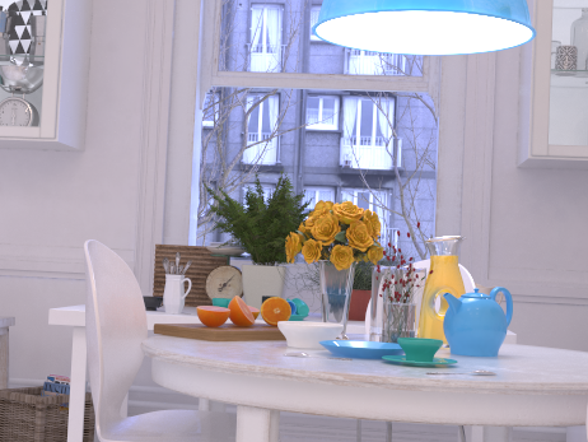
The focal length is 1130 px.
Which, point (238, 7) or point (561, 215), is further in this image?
point (238, 7)

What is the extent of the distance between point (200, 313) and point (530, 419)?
912 mm

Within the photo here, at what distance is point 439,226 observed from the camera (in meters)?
4.65

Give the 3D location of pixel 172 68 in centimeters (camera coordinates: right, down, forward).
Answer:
(-52, -65, 477)

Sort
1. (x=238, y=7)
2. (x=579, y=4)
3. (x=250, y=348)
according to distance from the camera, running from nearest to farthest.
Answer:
(x=250, y=348) → (x=579, y=4) → (x=238, y=7)

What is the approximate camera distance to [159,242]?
4708 millimetres

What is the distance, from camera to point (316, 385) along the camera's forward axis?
1.99m

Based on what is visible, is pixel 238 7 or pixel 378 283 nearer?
pixel 378 283

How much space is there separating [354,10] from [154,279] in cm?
196

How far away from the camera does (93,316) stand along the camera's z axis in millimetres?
2255

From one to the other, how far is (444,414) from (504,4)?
115 cm

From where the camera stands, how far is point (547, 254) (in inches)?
180

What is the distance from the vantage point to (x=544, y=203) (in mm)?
4585

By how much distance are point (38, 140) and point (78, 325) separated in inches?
38.9

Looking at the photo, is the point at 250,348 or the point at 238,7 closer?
the point at 250,348

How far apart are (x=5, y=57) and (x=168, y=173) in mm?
832

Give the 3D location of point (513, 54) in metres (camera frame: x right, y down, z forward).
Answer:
(0.89, -0.68, 4.62)

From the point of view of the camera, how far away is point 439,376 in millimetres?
1987

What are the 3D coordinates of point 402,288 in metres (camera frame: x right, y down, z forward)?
(0.26, 0.16, 2.68)

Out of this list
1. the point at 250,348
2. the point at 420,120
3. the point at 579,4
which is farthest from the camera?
the point at 420,120

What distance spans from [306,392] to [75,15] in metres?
2.92

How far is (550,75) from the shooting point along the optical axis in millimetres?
4209

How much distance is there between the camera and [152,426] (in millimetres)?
2551
